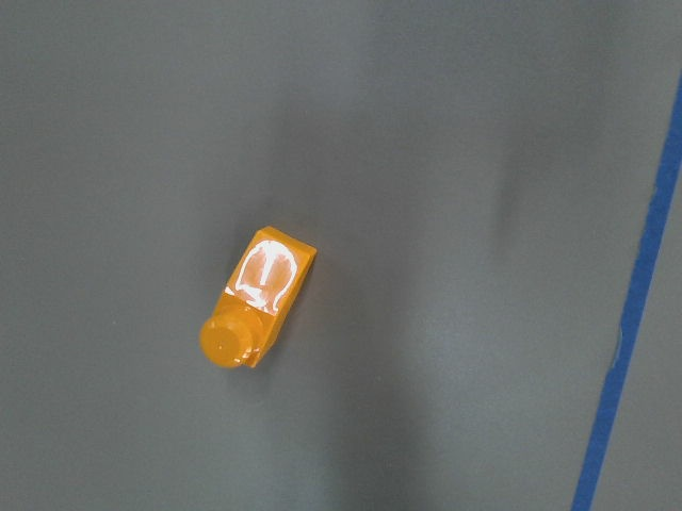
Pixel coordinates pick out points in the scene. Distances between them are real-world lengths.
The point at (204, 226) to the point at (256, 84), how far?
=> 8.4 cm
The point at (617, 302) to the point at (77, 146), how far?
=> 31.0 cm
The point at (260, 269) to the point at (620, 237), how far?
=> 18.4 cm
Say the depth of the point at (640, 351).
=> 25.8 cm
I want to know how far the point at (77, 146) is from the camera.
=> 28.4 cm
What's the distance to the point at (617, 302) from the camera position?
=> 25.6 cm
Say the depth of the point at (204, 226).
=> 28.1 cm
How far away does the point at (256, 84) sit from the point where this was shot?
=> 26.3 cm
